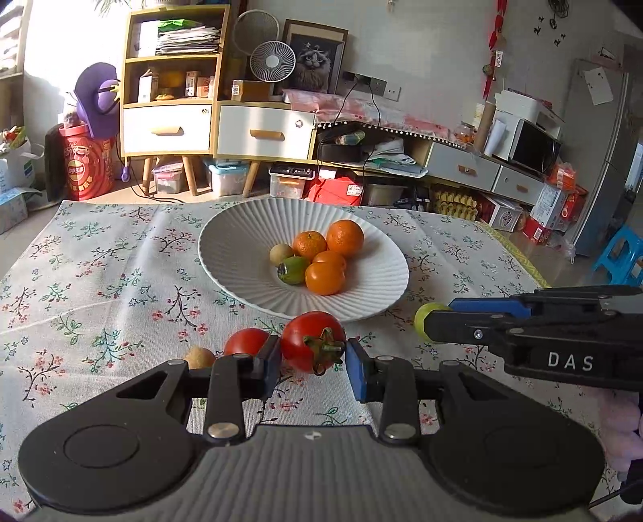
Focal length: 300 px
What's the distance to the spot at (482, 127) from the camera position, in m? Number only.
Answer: 1.152
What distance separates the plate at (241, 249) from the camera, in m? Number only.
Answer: 0.291
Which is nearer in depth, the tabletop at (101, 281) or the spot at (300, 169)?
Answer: tabletop at (101, 281)
